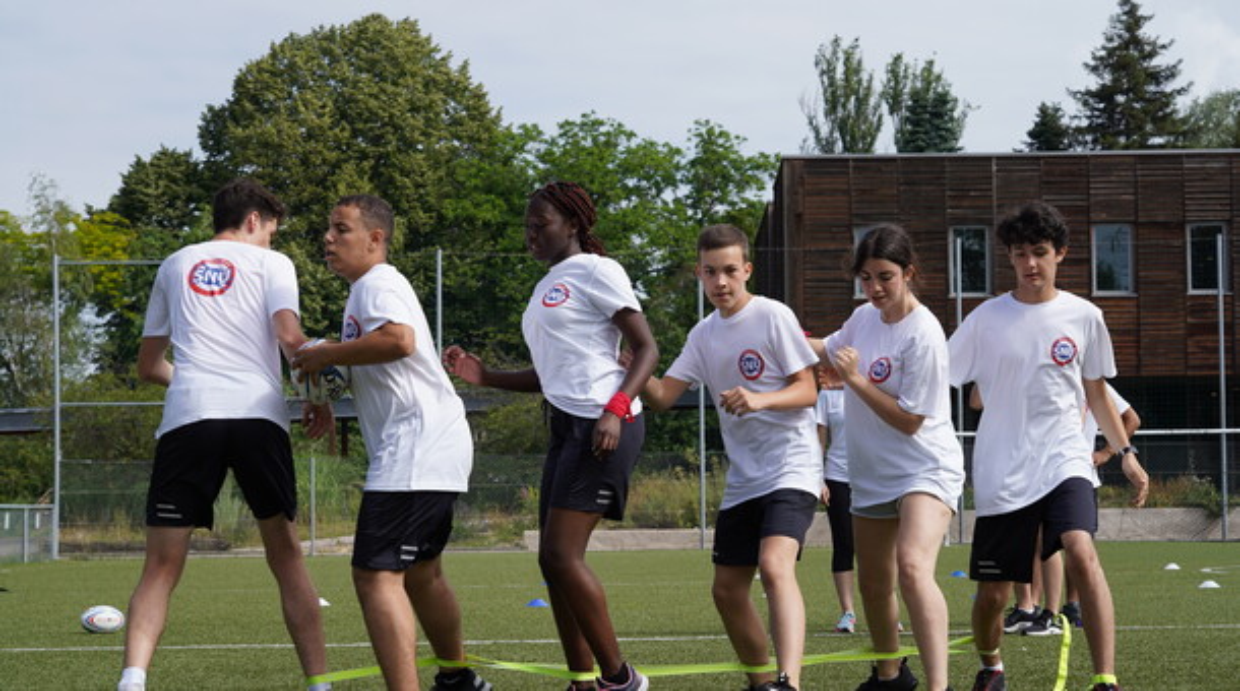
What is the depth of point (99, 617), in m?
10.484
